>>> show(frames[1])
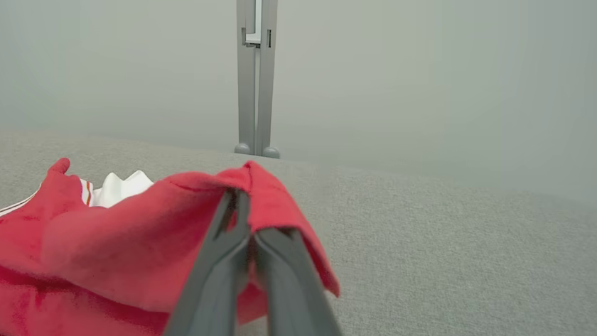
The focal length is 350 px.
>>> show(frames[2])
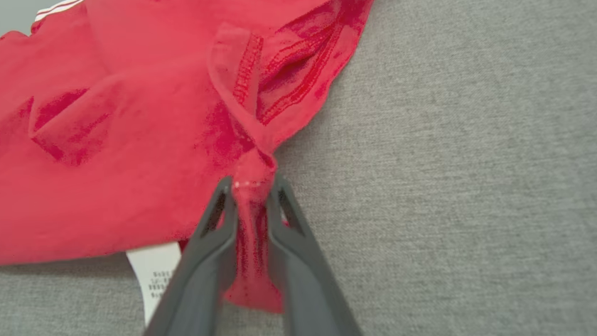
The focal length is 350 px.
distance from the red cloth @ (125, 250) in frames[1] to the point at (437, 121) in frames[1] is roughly seventy centimetres
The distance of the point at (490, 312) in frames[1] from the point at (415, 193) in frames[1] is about eighteen centimetres.
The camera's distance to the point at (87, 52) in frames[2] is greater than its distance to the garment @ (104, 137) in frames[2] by ten centimetres.
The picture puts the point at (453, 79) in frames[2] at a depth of seventeen centimetres.
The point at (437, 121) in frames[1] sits seventy-four centimetres from the camera.
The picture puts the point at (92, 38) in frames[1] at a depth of seventy-four centimetres.
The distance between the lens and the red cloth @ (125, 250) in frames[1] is fifteen centimetres.
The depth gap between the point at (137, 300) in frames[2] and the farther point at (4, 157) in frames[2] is five centimetres.
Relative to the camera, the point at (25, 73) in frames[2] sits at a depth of twenty-seven centimetres.
